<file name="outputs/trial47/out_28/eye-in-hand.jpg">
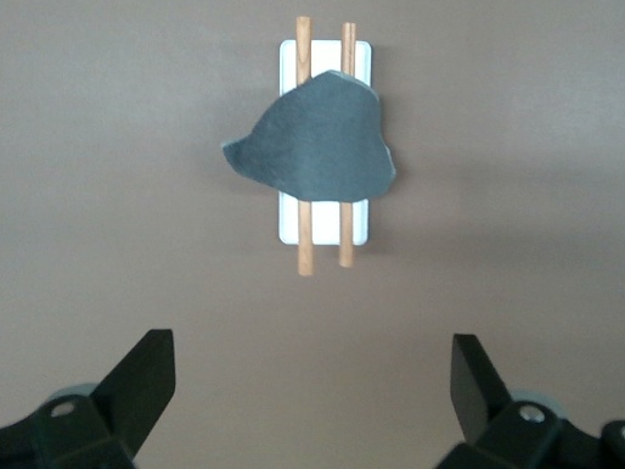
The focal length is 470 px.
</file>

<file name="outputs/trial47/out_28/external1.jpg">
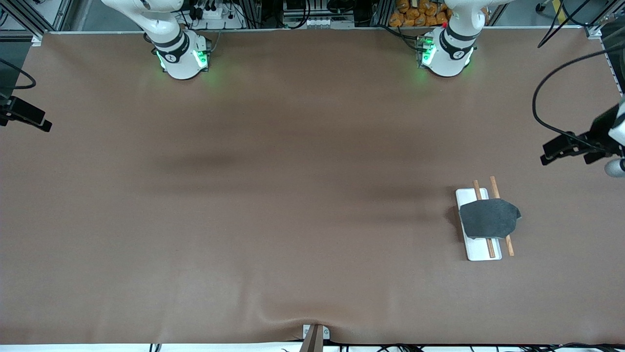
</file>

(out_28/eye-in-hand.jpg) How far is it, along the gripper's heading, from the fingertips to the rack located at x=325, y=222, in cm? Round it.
41
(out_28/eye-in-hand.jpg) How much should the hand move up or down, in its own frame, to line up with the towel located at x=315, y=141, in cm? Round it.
up 8
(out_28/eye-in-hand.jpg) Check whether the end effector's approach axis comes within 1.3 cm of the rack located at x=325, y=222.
No
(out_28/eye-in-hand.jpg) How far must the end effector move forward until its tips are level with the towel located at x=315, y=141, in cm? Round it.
29
